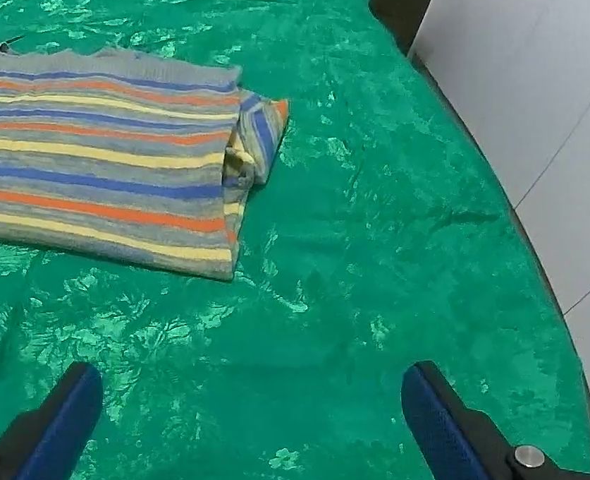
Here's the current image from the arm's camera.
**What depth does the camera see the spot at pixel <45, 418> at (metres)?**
0.075 m

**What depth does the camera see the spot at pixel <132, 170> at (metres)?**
0.284 m

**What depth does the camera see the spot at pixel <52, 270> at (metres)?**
0.233 m

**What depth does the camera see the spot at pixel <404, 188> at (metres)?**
0.386 m

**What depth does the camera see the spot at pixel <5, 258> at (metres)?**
0.226 m

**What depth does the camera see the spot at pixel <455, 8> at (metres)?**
1.579 m

